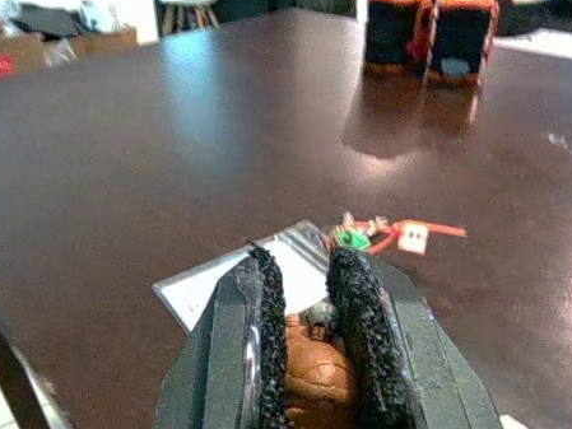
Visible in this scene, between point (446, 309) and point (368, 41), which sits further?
point (368, 41)

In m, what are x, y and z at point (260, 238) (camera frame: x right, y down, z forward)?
(-0.016, 0.014, 0.309)

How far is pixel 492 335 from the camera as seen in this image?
243 mm

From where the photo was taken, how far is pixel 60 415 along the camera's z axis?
208mm

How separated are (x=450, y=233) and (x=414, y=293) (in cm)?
23.1

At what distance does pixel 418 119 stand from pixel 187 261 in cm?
27.4

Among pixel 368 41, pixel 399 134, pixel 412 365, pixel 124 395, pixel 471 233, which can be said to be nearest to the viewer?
pixel 412 365

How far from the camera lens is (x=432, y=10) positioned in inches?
22.22

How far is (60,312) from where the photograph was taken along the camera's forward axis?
0.844ft

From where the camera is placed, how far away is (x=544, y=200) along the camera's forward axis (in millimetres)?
346

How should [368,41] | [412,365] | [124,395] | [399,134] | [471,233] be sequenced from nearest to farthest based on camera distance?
1. [412,365]
2. [124,395]
3. [471,233]
4. [399,134]
5. [368,41]

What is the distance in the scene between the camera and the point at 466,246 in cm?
30.1

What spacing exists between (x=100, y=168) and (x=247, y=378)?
1.176 ft

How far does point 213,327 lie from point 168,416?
0.051 feet

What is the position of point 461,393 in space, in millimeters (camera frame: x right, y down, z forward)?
(25, 25, 74)

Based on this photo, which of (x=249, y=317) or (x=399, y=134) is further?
(x=399, y=134)

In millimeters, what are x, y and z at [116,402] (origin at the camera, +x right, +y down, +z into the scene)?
(-70, 78, 211)

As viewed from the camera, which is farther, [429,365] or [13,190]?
[13,190]

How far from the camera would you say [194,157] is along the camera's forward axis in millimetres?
411

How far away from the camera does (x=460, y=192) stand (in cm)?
35.5

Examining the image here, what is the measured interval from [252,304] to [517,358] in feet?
0.606

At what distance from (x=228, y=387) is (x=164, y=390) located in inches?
0.42

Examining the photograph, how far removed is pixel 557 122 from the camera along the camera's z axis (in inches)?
18.04
